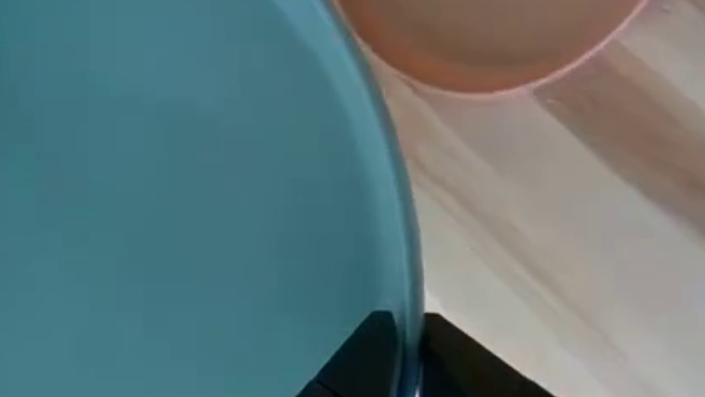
Given pixel (120,318) and pixel (514,64), return the one closer to the camera. Answer in JSON. Answer: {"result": "pixel (120,318)"}
Find the real distance, not the image one, between pixel (598,264) and pixel (116,357). In cm, please. Answer in JSON. Answer: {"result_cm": 22.8}
Say how far pixel (249,197) is from pixel (350,4). In cm, please. Answer in JSON. Answer: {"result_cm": 21.4}
How far is pixel (369,327) from me, looking through this camera (cm)? Answer in JSON. Answer: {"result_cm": 9.4}
